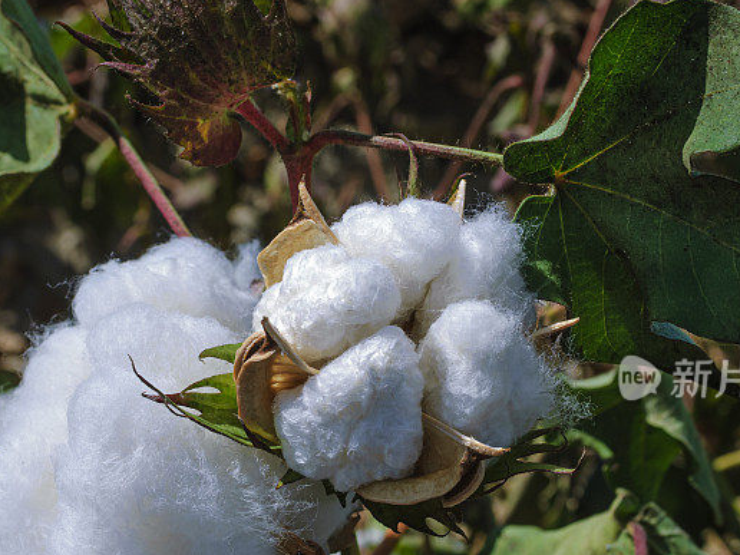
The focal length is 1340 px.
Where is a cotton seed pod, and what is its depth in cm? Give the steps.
Pixel: (288, 367)
Endpoints: (300, 187), (420, 499)
Size in pixels = sqrt((420 - 300)^2 + (499 - 187)^2) = 334 px
True size ≈ 7.3 cm
Depth = focal length * true size / size in pixels = 1340 * 7.3 / 334 = 29.3 cm
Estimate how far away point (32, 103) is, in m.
0.428
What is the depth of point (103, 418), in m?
0.302
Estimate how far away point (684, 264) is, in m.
0.317
